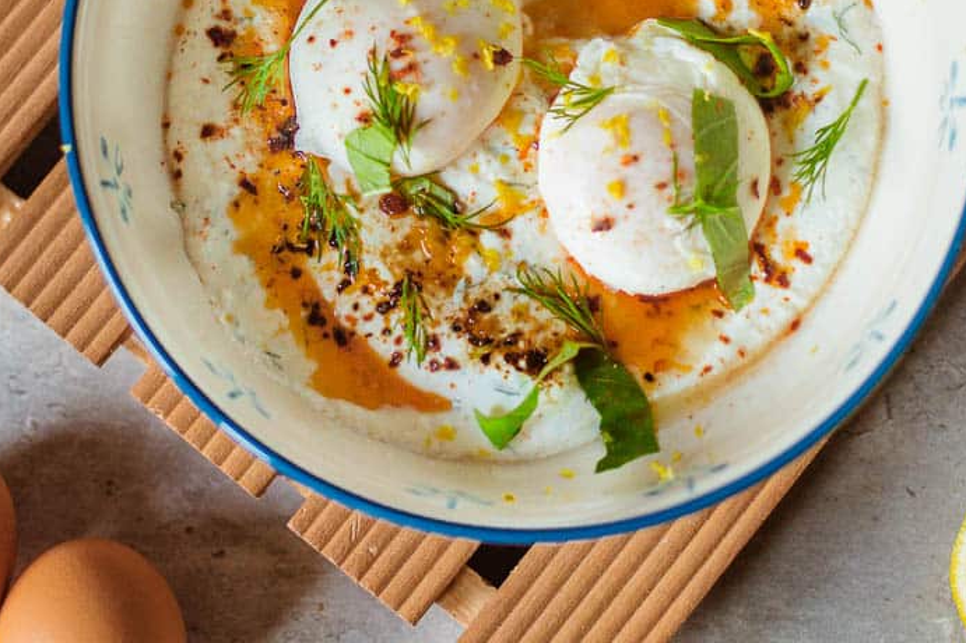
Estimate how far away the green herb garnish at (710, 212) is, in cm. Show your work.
Edges: (710, 91), (730, 305)
Actual span ≈ 4.8 cm
Apparent span = sqrt((730 - 710)^2 + (305 - 91)^2) = 215 px
Focal length ≈ 2740 px
Distance from the camera = focal length * actual span / apparent span = 2740 * 4.8 / 215 = 61.2 cm
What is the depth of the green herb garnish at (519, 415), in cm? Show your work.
Edges: (481, 431), (582, 347)
Actual span ≈ 3.0 cm
Apparent span = sqrt((582 - 481)^2 + (431 - 347)^2) = 131 px
Distance from the camera = focal length * actual span / apparent span = 2740 * 3.0 / 131 = 62.7 cm
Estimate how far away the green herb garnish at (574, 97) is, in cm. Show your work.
Edges: (526, 56), (576, 122)
Actual span ≈ 1.9 cm
Apparent span = sqrt((576 - 526)^2 + (122 - 56)^2) = 83 px
Distance from the camera = focal length * actual span / apparent span = 2740 * 1.9 / 83 = 62.7 cm
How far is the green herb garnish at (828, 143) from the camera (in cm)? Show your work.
Edges: (863, 79), (804, 200)
Actual span ≈ 3.1 cm
Apparent span = sqrt((863 - 804)^2 + (200 - 79)^2) = 135 px
Distance from the camera = focal length * actual span / apparent span = 2740 * 3.1 / 135 = 62.9 cm
